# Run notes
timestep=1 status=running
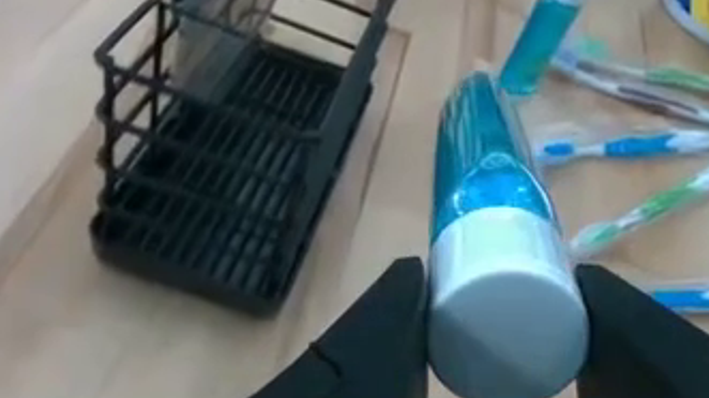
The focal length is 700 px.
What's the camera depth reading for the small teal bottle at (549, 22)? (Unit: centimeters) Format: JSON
{"answer_cm": 39.6}
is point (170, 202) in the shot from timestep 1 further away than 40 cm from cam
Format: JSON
{"answer": false}
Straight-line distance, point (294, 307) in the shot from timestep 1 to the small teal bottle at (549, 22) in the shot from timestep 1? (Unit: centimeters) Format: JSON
{"answer_cm": 22.6}
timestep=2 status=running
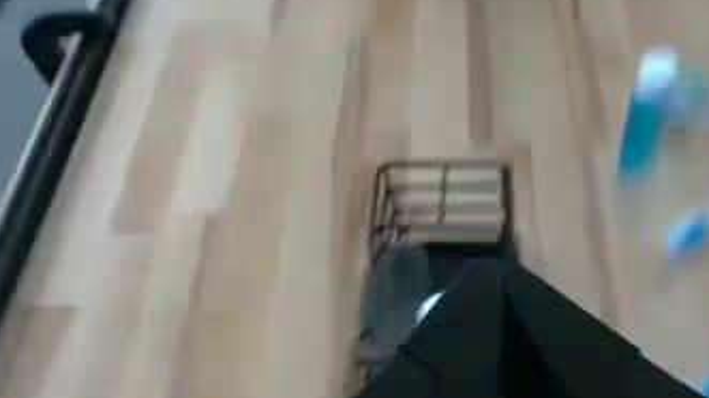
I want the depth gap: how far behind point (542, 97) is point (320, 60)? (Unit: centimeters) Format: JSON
{"answer_cm": 9.1}
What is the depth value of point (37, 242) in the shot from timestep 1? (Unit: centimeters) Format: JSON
{"answer_cm": 29.6}
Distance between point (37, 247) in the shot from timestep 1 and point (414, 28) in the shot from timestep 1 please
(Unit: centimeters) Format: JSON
{"answer_cm": 27.6}
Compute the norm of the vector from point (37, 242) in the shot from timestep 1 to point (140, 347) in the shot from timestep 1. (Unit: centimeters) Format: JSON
{"answer_cm": 6.5}
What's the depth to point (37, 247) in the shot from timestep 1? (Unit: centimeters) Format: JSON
{"answer_cm": 29.4}
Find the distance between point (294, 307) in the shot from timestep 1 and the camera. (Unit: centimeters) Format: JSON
{"answer_cm": 30.0}
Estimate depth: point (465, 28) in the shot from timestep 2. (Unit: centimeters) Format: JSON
{"answer_cm": 67.9}
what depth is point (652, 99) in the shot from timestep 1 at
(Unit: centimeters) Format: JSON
{"answer_cm": 45.6}
